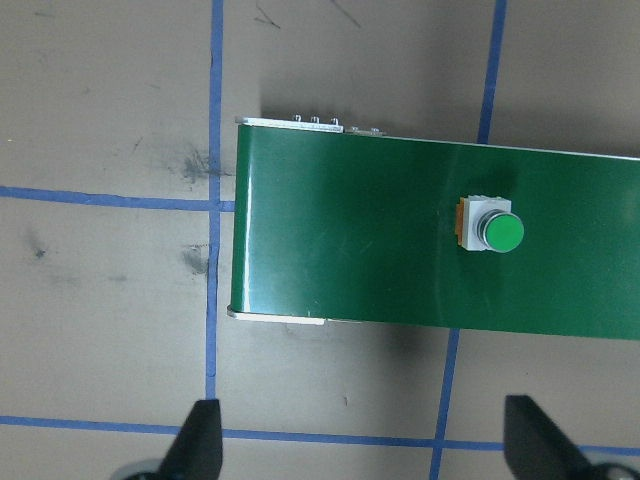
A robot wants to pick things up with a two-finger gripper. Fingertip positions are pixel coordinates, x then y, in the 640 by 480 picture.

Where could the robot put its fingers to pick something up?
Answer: [[442, 222], [525, 219]]

